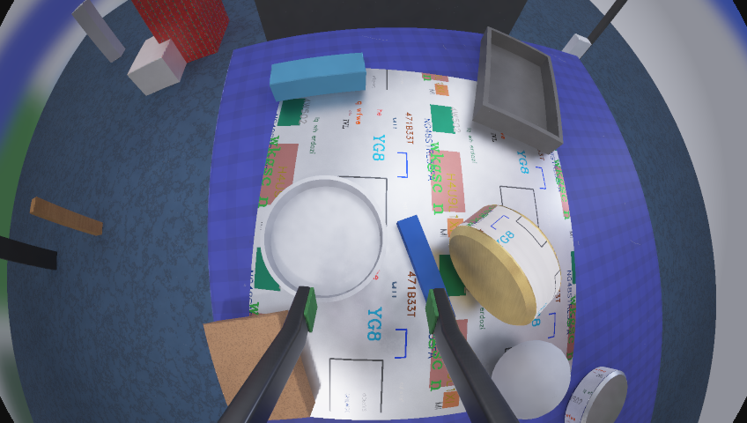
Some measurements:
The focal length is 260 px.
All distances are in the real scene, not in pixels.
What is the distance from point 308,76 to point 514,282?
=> 23.3 cm
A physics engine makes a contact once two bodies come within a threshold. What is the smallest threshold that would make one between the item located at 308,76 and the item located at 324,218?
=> 9.7 cm
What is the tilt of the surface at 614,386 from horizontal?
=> 0 degrees
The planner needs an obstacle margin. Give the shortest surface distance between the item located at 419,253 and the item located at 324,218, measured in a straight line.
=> 1.1 cm
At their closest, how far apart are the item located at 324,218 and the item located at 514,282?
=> 4.5 cm
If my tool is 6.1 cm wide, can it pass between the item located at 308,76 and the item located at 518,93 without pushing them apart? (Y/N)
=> Y
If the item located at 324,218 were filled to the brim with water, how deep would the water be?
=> 1.3 cm
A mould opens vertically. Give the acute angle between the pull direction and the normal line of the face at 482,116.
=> 90 degrees
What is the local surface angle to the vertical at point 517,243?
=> 68 degrees
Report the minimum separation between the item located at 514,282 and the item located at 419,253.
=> 1.2 cm
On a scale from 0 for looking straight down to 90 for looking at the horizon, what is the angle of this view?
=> 16 degrees
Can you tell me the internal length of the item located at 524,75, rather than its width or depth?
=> 14.7 cm
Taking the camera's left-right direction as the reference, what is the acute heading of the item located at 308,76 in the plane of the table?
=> 8 degrees
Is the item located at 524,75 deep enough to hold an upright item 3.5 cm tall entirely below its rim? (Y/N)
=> N
